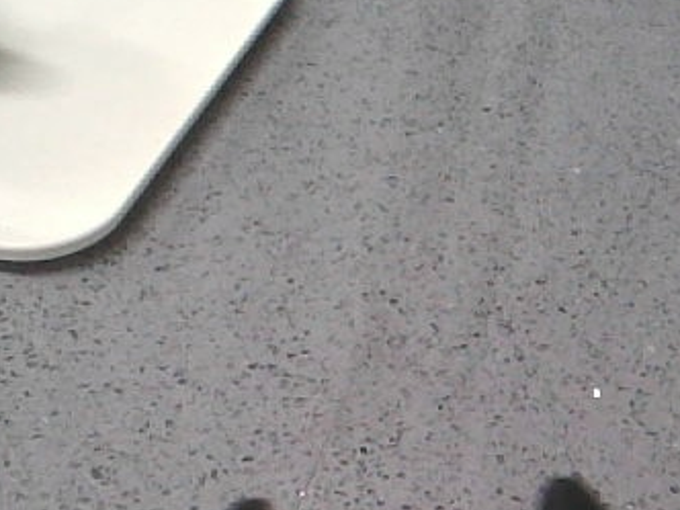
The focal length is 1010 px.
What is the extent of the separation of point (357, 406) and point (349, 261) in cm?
6.3

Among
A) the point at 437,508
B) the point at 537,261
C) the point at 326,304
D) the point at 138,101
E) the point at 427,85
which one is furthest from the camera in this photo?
the point at 427,85

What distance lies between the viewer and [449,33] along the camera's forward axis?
0.47 m

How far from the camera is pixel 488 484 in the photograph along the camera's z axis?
0.994ft

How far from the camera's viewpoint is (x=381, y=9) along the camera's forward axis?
0.48 m

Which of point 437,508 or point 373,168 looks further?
point 373,168

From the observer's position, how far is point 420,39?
1.520 ft

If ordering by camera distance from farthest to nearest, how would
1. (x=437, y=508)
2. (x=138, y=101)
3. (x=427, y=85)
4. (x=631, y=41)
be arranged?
(x=631, y=41)
(x=427, y=85)
(x=138, y=101)
(x=437, y=508)

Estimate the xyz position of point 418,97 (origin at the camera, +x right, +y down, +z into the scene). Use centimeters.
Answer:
(3.4, -6.8, 43.3)

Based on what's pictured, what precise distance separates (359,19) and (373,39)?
0.02 meters

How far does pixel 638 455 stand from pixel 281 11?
0.26m

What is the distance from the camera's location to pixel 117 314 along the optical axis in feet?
1.08

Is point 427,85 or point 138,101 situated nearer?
point 138,101

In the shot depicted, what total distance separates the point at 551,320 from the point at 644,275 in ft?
0.16

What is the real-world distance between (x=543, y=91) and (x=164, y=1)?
17.1cm

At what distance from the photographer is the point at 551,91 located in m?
0.45

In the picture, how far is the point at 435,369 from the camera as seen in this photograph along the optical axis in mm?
331

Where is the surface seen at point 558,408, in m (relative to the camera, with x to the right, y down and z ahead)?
(0.072, 0.051, 0.327)

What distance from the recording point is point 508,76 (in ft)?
1.49

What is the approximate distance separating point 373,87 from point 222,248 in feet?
0.39

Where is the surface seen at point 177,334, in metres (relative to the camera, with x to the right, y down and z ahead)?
(-0.052, 0.026, 0.326)

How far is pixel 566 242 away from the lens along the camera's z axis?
38.3 centimetres

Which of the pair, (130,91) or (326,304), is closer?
(326,304)
